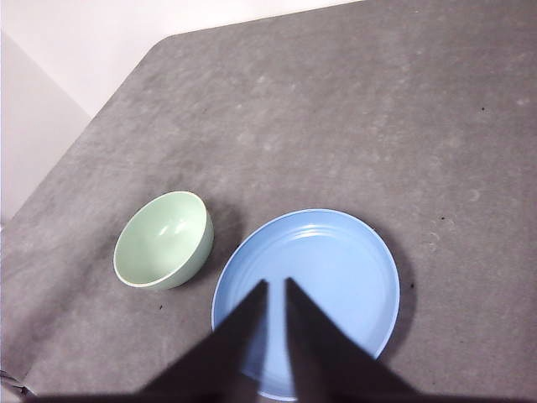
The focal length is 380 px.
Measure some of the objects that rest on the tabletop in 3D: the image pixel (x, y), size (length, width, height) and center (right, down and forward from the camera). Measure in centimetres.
- light green bowl: [169, 239], [13.8, 13.4, 5.5], [-12.7, 5.4, 49.5] cm

